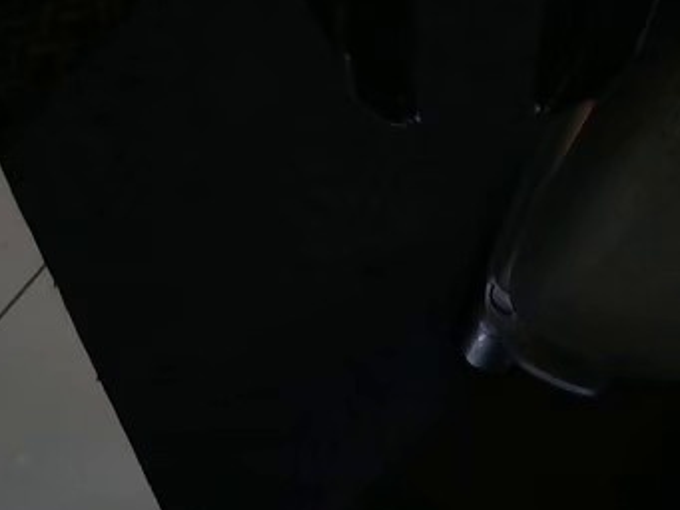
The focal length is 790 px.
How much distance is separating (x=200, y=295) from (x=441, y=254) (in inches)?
7.26

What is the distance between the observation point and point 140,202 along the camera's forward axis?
63.0 centimetres

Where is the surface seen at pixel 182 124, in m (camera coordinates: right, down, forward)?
(-0.124, -0.104, 0.638)

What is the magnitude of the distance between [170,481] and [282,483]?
8.1 centimetres

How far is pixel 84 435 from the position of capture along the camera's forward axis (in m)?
0.602

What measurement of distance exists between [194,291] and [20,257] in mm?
141

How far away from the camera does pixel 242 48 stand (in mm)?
644

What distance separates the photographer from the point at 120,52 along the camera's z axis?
0.656 m

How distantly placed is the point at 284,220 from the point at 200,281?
0.078 metres

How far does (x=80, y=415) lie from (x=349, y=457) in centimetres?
20.2

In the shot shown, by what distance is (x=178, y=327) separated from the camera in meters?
0.608

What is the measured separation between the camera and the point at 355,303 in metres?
0.593

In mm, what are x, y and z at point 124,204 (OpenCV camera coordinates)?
(-166, -40, 631)

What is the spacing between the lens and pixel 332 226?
1.992ft

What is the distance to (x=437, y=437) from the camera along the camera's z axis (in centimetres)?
56.5

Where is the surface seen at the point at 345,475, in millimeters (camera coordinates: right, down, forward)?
(6, 155, 569)

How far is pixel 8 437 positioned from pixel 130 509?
0.108 m

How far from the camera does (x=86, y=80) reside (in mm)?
655
